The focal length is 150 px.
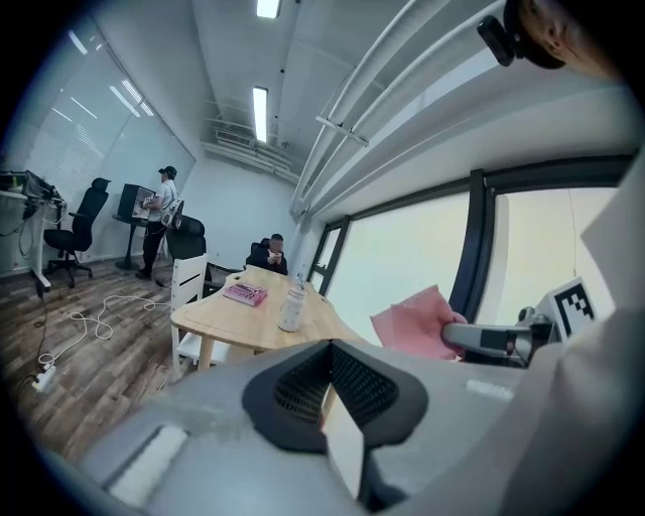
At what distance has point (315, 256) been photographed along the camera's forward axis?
2.864 meters

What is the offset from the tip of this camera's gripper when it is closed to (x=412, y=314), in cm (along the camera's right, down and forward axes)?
(10.3, 1.6, 6.0)

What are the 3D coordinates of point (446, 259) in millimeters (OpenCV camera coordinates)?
(707, -2, 744)

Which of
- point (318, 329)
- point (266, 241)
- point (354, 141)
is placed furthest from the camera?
point (266, 241)

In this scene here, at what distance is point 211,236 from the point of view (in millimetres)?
3152

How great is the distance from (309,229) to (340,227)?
2.726ft

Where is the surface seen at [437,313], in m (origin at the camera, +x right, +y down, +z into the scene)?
(0.141, 0.068, 0.159)

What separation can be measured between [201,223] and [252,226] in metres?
2.338

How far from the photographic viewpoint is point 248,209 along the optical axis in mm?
3381

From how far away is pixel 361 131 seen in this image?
880mm

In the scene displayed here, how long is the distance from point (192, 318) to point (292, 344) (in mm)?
333

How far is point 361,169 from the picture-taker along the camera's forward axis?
4.383ft

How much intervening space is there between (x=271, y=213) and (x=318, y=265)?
6.416 feet

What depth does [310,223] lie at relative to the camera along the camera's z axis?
2968 millimetres

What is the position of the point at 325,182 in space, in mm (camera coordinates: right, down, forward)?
(3, -969, 1790)

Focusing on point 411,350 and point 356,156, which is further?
point 356,156

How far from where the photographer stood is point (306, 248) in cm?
283.0

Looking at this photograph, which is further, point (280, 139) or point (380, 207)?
point (280, 139)

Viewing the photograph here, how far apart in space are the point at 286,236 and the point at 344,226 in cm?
207.2

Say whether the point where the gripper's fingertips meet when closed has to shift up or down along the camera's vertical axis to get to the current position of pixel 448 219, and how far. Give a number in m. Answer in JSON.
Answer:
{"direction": "up", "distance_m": 0.308}

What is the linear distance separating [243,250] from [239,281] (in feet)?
9.535

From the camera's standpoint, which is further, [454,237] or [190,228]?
[190,228]

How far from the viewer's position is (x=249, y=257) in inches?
71.97

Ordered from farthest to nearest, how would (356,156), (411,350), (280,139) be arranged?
(280,139) > (356,156) > (411,350)

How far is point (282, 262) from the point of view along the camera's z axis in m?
2.066

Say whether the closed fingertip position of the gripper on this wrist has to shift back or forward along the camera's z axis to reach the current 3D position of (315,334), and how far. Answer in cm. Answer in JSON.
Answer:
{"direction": "forward", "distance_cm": 48.6}

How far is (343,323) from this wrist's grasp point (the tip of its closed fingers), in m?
0.790
